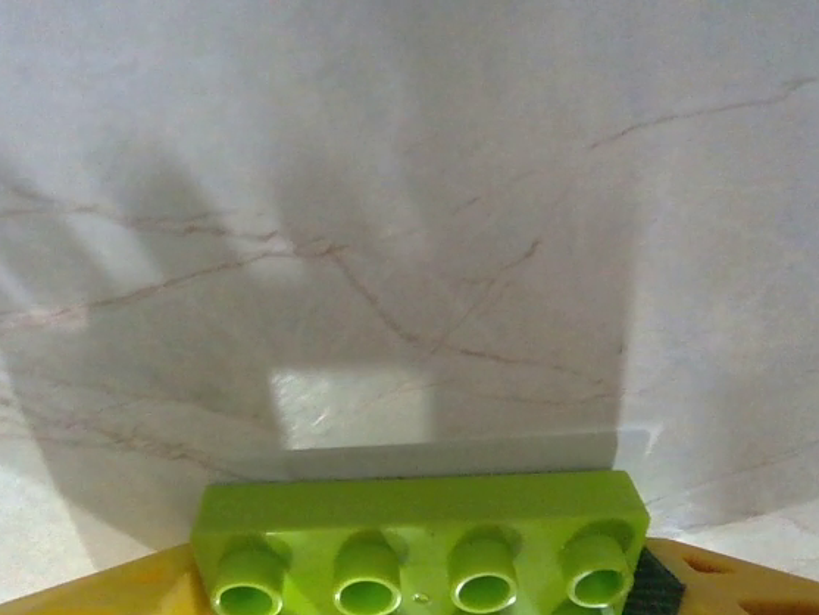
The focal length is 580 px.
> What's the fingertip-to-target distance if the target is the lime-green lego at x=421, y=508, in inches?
Something like 0.7 in.
